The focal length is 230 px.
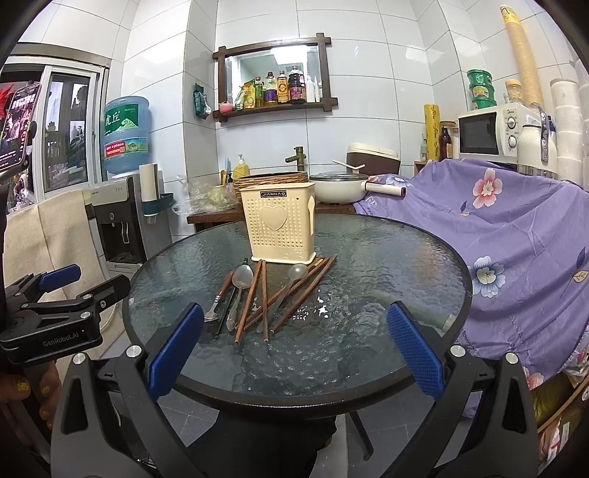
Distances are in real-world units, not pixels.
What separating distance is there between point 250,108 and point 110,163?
844mm

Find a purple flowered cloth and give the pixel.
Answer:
(515, 228)

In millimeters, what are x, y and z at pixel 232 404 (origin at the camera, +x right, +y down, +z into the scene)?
(-58, 157, 165)

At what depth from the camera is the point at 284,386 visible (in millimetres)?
190

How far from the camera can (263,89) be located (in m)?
1.158

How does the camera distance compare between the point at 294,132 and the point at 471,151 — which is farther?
the point at 294,132

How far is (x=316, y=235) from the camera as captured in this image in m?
0.624

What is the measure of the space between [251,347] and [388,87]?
155.1 centimetres

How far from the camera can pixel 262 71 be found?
1180mm

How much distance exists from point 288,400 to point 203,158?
1.301 meters

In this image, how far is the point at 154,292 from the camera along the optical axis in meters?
0.372

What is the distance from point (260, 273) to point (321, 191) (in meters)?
0.650

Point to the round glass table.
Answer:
(387, 265)

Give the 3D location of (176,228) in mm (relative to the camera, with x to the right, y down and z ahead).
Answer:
(-645, -50, 1123)

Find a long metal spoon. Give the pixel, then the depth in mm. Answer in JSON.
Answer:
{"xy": [241, 281], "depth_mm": 383}

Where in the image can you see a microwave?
(490,134)

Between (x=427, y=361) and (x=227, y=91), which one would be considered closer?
(x=427, y=361)

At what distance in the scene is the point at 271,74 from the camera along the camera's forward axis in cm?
111.0

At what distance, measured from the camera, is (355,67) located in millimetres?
1109

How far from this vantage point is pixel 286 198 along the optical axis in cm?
41.5

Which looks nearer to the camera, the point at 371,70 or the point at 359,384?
the point at 359,384

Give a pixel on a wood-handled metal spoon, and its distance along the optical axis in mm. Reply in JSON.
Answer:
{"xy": [217, 300], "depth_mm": 334}

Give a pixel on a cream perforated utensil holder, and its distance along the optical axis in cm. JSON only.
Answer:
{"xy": [282, 223], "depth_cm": 43.6}
